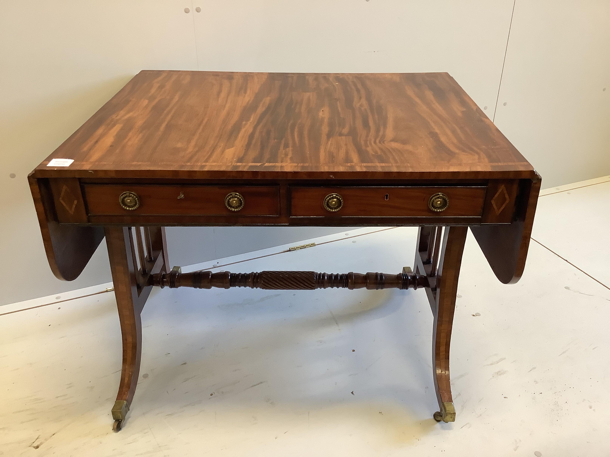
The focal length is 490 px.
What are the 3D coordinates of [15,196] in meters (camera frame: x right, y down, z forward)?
(-1.00, -0.11, 1.68)

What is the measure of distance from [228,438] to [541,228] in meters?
1.82

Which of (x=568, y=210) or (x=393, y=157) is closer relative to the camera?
(x=393, y=157)

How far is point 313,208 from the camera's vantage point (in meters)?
1.11

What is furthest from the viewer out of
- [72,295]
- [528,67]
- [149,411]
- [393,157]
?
[528,67]

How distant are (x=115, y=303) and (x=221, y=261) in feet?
1.54

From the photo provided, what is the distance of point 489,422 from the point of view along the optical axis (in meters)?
1.42

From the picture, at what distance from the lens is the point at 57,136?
1.66 metres

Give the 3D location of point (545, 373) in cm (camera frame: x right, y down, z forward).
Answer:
(78, 47, 157)

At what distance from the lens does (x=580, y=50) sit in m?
2.36

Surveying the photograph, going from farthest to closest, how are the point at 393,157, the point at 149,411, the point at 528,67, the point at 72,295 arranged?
1. the point at 528,67
2. the point at 72,295
3. the point at 149,411
4. the point at 393,157

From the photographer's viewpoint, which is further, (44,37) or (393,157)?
(44,37)

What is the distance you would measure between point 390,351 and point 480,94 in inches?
51.8

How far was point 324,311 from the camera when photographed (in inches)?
72.9

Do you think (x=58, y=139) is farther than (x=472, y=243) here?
No

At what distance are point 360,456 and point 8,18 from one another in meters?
1.63

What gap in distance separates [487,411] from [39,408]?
1.33 m

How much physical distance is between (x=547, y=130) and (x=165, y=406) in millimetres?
2260

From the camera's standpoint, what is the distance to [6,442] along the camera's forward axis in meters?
1.34

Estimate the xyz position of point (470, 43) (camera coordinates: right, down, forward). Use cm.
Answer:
(72, -80, 212)

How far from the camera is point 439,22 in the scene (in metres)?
2.02

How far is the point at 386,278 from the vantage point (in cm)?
170

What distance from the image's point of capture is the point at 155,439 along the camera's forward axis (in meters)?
1.36
